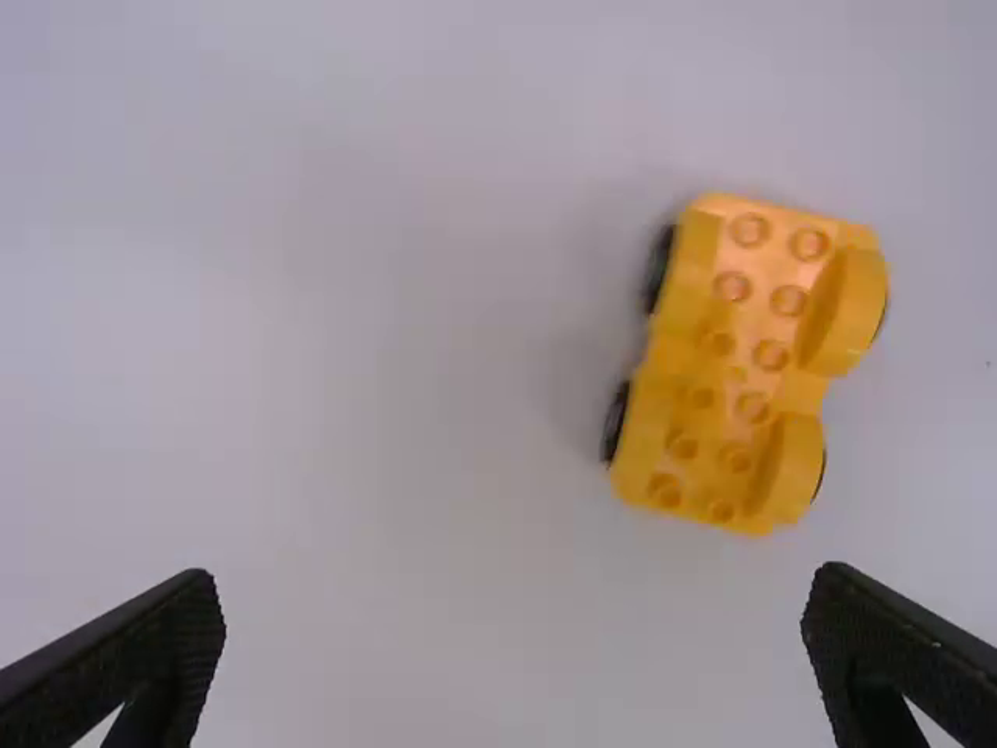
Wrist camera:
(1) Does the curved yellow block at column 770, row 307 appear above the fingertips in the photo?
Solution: Yes
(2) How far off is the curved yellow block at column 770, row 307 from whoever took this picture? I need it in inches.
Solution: 6.4 inches
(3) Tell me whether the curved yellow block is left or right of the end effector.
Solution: Right
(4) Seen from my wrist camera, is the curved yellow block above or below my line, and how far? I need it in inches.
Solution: Up 0.7 inches
